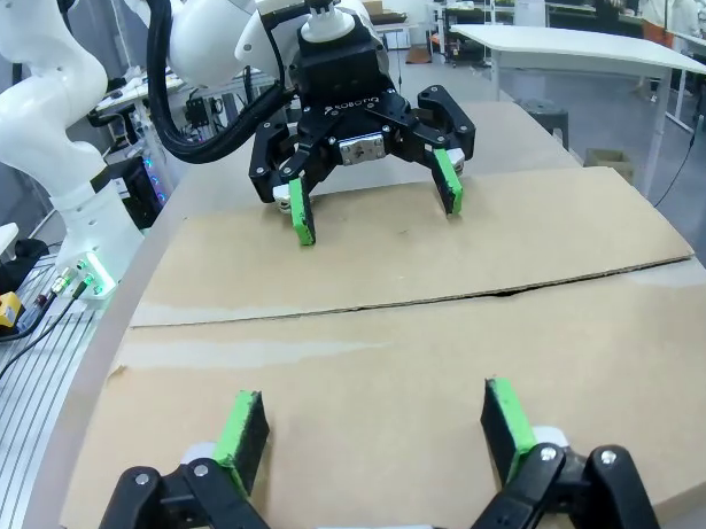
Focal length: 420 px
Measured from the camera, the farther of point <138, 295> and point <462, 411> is point <138, 295>.
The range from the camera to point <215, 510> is 8 cm.
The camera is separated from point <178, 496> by 8 cm.
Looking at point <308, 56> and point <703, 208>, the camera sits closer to point <308, 56>.
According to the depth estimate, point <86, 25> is 294 cm from the camera.
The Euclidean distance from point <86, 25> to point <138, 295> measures 416 cm.
